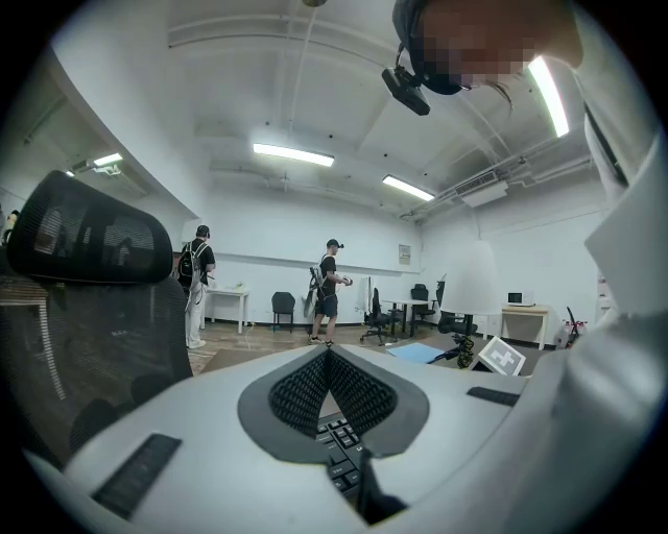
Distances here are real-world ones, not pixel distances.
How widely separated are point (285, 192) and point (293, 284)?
213.4cm

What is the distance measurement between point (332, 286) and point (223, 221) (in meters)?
2.772

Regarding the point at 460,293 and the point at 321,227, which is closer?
the point at 460,293

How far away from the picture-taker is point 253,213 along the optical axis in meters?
3.214

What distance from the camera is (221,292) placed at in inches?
101.42

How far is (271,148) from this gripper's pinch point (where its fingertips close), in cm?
265.5

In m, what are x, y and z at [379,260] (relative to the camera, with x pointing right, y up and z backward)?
(1.281, 0.173, -4.108)

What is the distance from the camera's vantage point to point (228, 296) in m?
3.037

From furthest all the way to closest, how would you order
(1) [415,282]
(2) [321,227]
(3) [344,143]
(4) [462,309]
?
(1) [415,282] > (2) [321,227] > (3) [344,143] > (4) [462,309]

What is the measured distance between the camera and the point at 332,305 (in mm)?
2428

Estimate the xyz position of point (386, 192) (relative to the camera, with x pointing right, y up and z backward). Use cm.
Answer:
(140.9, 190.4, -368.5)

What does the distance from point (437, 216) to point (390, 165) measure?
246.0 centimetres

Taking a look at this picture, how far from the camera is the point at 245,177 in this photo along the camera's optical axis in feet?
9.659

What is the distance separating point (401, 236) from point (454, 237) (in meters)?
1.489

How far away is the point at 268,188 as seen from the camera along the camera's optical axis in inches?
131.37

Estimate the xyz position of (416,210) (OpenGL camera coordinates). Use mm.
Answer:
(2287, 1519, -3784)

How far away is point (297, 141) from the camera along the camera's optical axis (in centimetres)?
222.4

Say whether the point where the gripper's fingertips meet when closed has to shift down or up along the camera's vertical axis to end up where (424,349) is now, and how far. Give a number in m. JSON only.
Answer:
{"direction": "down", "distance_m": 0.295}

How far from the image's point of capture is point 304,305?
3.516m

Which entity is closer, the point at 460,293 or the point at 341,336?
the point at 460,293

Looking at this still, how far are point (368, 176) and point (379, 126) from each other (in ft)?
3.972

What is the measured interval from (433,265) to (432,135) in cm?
335.2

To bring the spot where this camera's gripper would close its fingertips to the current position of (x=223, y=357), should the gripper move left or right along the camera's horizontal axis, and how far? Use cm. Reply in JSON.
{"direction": "left", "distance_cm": 35.5}

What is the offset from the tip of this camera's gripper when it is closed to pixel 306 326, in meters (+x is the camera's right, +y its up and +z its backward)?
(-0.591, -1.346, -3.371)

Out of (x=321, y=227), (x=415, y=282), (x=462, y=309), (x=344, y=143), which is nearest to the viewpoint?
(x=462, y=309)

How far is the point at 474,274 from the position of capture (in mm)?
283

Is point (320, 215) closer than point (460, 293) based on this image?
No
